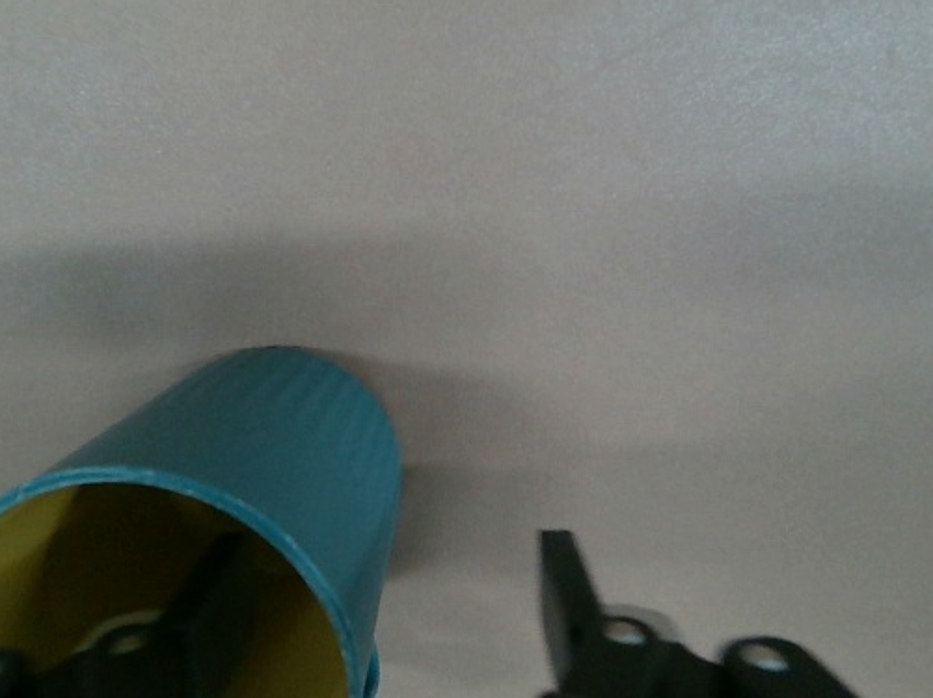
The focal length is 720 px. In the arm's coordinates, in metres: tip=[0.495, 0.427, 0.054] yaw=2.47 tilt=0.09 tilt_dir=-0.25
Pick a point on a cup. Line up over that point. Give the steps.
Cup: at (280, 455)
Going straight down, the gripper lands at: (394, 561)
Error right in the image ≈ -0.021 m
Error up in the image ≈ 0.030 m
Image right, in the arm's axes = (cos(yaw), sin(yaw)) = (cos(2.47), sin(2.47)) = (-0.783, 0.622)
Image up, in the arm's axes = (-sin(yaw), cos(yaw)) = (-0.622, -0.783)
Move = error right * image right + error up * image up = -0.021 * (-0.783, 0.622) + 0.030 * (-0.622, -0.783) = (-0.002, -0.037) m
Goal = tip + move = (0.495, 0.427) + (-0.002, -0.037) = (0.493, 0.390) m
Length of the move = sqrt((-0.002)^2 + (-0.037)^2) = 0.037 m
Lined up to begin with (within 0.02 m)? 0.037 >= 0.02, so no
